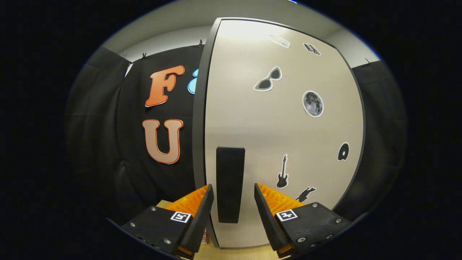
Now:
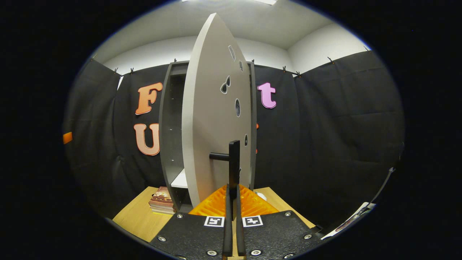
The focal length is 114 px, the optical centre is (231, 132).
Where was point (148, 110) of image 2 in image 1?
[163, 100]
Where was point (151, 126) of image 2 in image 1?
[167, 123]
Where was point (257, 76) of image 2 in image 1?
hidden
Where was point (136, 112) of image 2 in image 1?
[146, 104]
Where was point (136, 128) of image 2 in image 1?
[146, 125]
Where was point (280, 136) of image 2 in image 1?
hidden
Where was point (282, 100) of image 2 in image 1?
hidden
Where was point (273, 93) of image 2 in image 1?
hidden
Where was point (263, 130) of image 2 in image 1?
hidden
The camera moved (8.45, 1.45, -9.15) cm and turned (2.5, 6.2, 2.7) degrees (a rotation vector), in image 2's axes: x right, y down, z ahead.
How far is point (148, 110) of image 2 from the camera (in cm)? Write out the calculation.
In image 1: (163, 100)
Lens distortion: too large to triangulate
Depth ≈ 49.6 cm
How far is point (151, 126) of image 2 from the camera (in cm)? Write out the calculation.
In image 1: (167, 123)
Lens distortion: too large to triangulate
Depth ≈ 51.3 cm
